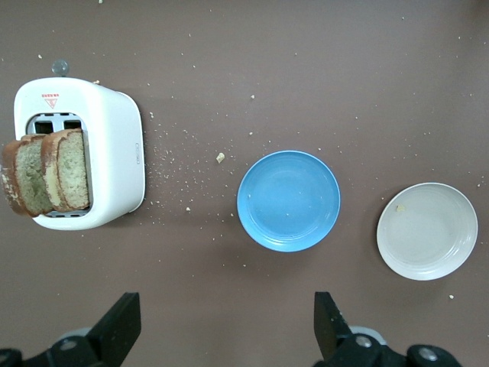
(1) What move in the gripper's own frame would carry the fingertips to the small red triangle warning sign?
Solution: 26.3 centimetres left, then 15.9 centimetres up, then 25.9 centimetres forward
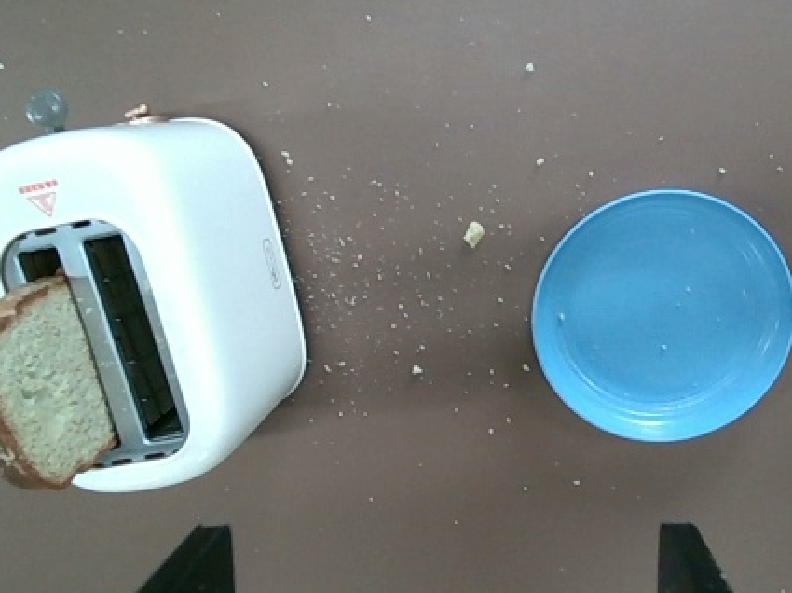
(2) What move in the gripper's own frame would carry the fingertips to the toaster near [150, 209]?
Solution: 18.5 centimetres left, then 7.2 centimetres up, then 25.0 centimetres forward
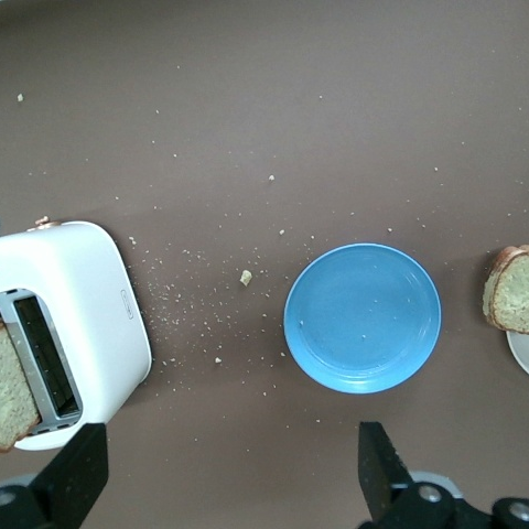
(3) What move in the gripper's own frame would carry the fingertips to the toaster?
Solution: 19.1 centimetres left, then 3.0 centimetres up, then 24.5 centimetres forward
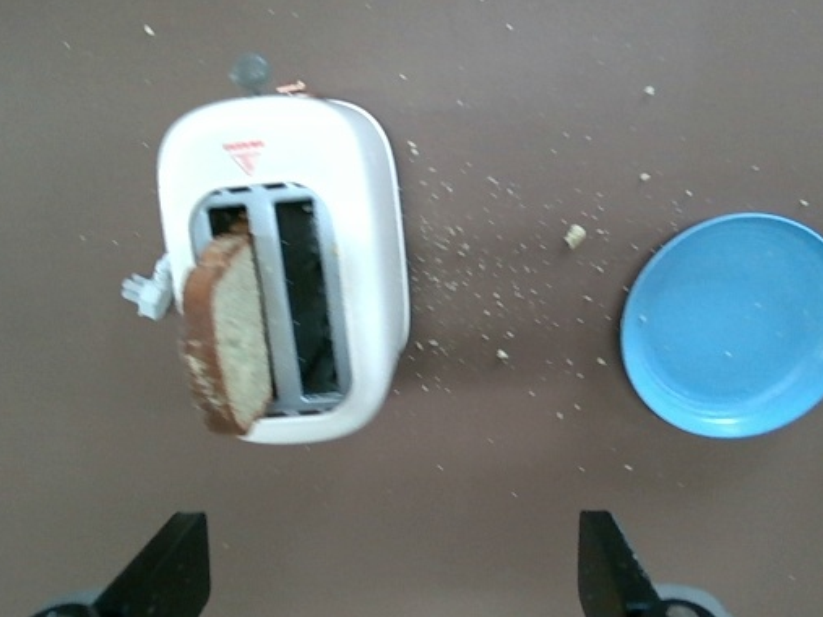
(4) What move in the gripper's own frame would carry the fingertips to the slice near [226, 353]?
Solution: 10.2 centimetres left, then 1.1 centimetres up, then 17.3 centimetres forward
